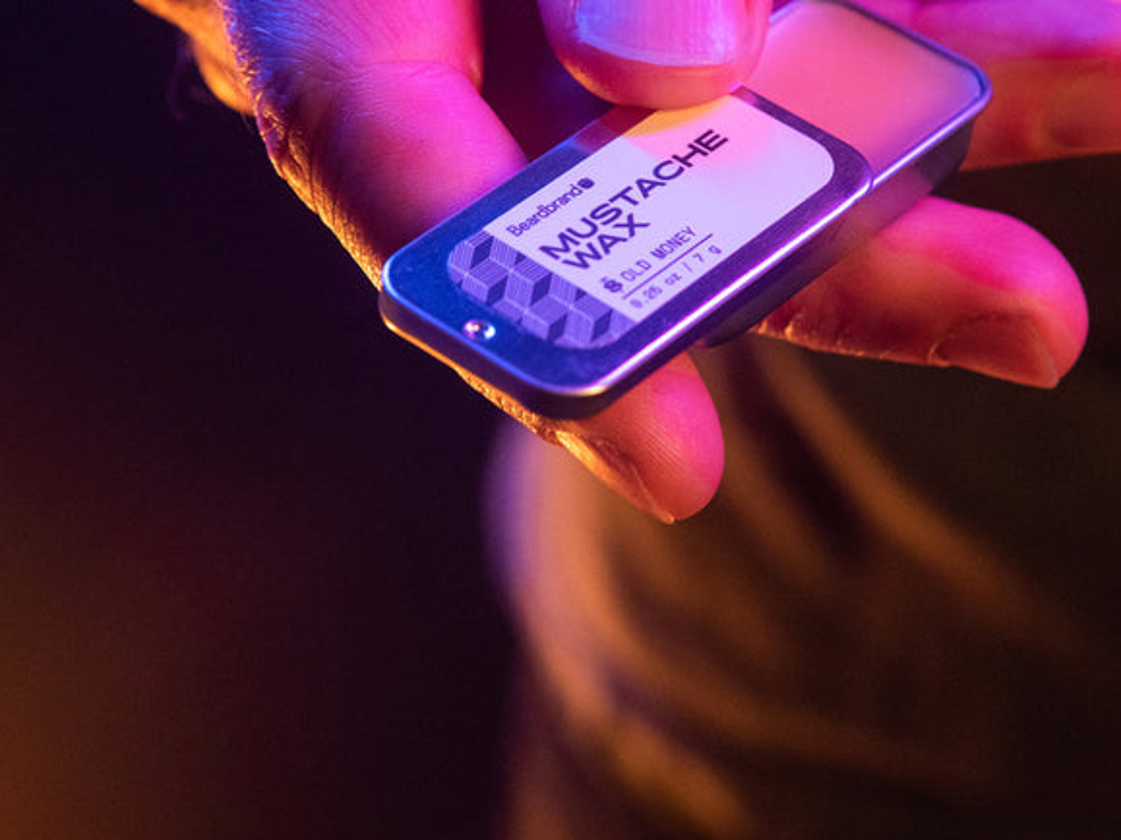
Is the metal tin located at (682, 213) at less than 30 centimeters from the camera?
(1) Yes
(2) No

(1)

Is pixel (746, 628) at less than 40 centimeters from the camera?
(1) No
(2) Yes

(2)

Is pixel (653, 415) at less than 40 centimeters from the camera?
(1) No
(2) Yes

(2)

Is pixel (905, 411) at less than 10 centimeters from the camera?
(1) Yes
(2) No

(2)

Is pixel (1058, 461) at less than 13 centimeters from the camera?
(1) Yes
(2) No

(2)

